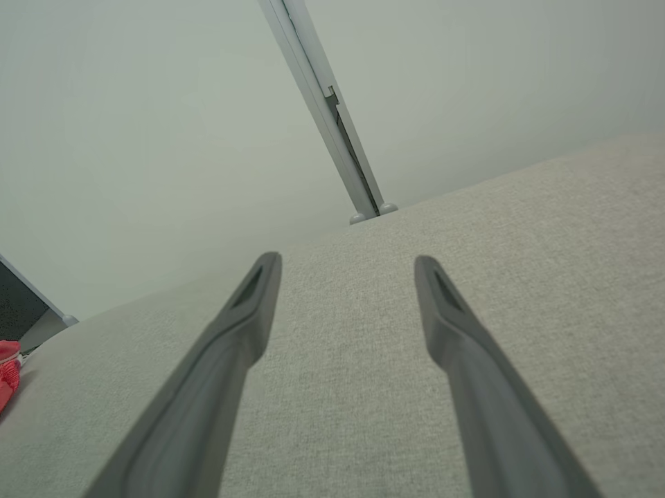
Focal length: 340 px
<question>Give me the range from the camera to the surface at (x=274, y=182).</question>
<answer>Depth: 73.0 centimeters.</answer>
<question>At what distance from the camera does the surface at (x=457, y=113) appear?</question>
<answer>It's roughly 60.0 centimeters from the lens.</answer>
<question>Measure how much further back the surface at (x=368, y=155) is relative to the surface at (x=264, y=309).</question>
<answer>58.0 centimeters behind.</answer>
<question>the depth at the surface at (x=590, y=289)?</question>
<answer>Roughly 20.7 centimeters.</answer>
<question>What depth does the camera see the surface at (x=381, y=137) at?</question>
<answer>Roughly 64.7 centimeters from the viewpoint.</answer>
